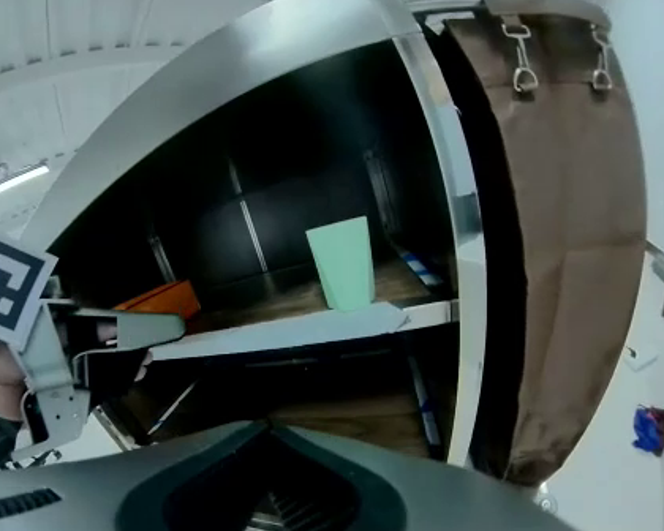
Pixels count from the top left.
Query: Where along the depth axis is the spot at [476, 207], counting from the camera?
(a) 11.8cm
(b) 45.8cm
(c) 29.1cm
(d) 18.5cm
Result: (d) 18.5cm
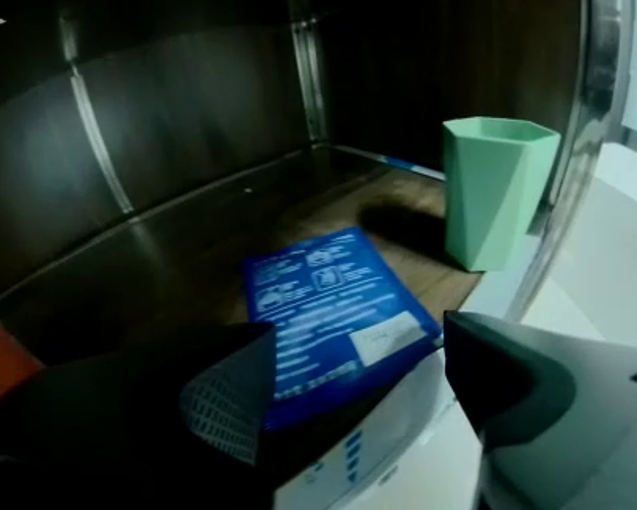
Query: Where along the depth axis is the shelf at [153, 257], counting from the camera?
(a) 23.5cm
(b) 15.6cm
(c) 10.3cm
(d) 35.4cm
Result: (a) 23.5cm
